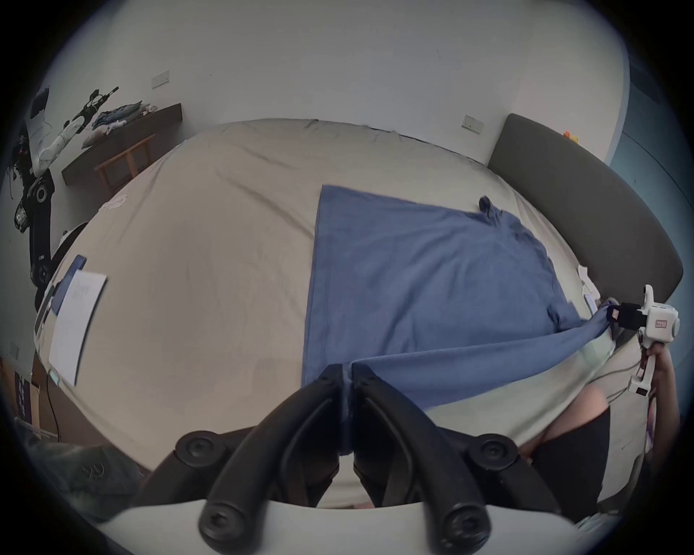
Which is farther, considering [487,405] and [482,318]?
[482,318]

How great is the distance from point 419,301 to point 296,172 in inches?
17.54

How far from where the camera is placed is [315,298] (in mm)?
259

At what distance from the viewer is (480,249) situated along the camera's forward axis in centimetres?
39.9

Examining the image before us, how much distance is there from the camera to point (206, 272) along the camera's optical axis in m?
0.26

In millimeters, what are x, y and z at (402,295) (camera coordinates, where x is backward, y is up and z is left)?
(-285, -23, -79)

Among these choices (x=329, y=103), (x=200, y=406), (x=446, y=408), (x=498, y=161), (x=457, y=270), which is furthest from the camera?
(x=498, y=161)

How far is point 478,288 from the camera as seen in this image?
12.60 inches

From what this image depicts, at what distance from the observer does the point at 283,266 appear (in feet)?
0.94

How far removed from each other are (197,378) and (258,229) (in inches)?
9.86

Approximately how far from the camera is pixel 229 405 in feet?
0.54

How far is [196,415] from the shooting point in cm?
14.6

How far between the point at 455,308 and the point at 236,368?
30.7 cm

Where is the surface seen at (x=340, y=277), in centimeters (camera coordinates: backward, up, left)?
(-28.7, 0.1, 0.9)

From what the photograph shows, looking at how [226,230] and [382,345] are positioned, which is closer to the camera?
[382,345]

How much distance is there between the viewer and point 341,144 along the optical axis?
2.327 feet

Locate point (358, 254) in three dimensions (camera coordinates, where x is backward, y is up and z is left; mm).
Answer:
(-321, 37, -17)

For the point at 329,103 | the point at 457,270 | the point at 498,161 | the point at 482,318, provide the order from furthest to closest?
the point at 498,161, the point at 329,103, the point at 457,270, the point at 482,318

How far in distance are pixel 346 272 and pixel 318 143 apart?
650 millimetres

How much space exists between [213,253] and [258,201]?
0.16 m

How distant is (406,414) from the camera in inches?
2.44

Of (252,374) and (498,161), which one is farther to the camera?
(498,161)

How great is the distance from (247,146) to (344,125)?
680mm
